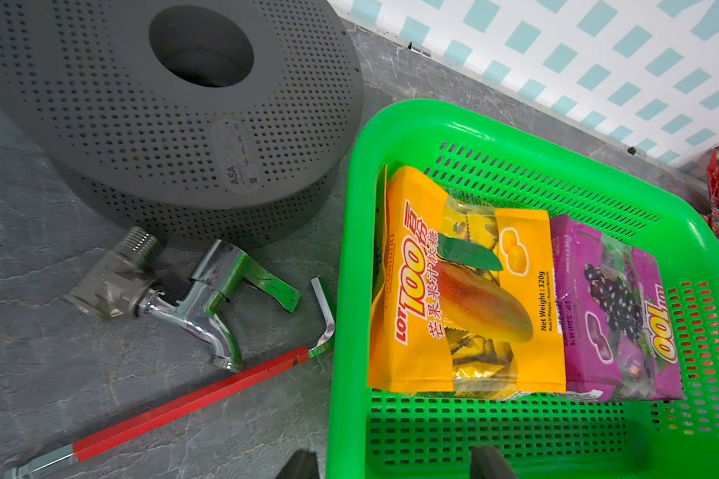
Q1. If I pad the canvas so the chrome tap at pixel (x=199, y=308) ends up centred, which side needs the extra padding, left or right?
A1. left

Q2. Suppose the grey perforated disc at pixel (x=154, y=94) gets nudged to the right in the picture; would it end up more centred?
A2. yes

